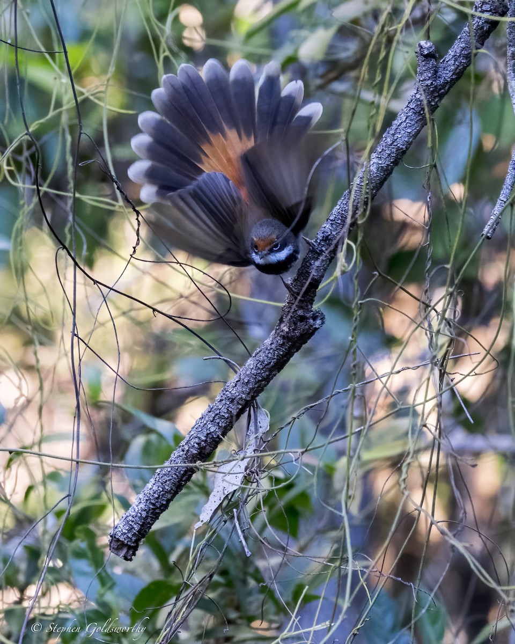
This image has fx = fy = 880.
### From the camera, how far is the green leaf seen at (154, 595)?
43.7 centimeters

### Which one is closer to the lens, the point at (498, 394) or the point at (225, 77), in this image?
The point at (225, 77)

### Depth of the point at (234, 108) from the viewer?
41.9 centimeters

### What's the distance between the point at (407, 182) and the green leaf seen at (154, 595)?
28.5 centimeters

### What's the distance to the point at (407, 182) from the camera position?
54.3 centimeters

